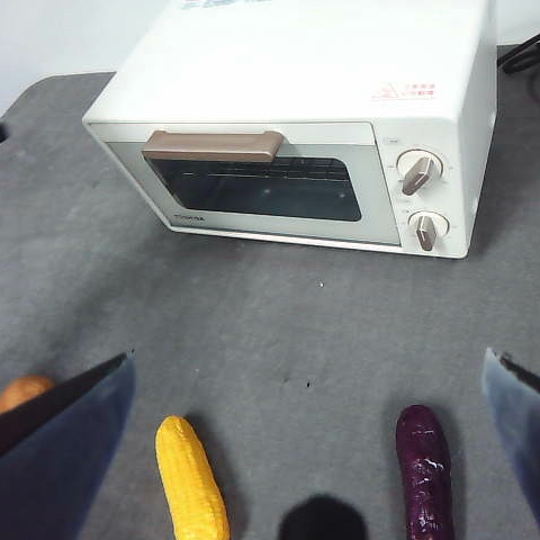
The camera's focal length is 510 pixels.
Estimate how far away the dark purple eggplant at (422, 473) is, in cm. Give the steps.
Real span ≈ 3.6 cm
Edge pixels: (402, 476), (449, 470)
Span in the image = √((449 - 402)² + (476 - 470)²) = 47 px
Depth = focal length · real span / span in the image = 510 · 3.6 / 47 = 39.1 cm
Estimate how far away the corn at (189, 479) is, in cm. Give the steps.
Real span ≈ 4.1 cm
Edge pixels: (163, 486), (212, 474)
Span in the image = √((212 - 163)² + (486 - 474)²) = 50 px
Depth = focal length · real span / span in the image = 510 · 4.1 / 50 = 41.8 cm
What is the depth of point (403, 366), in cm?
47.7
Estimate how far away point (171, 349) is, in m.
0.56
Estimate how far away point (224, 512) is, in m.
0.42
